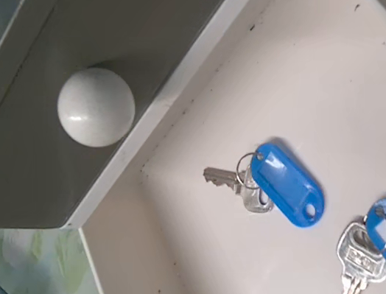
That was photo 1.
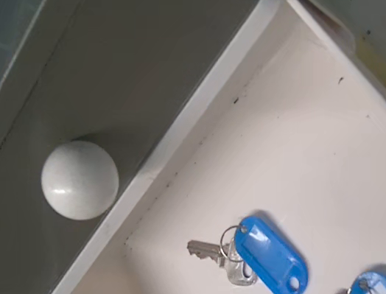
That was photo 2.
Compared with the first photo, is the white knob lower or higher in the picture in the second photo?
lower
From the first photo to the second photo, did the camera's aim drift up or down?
up
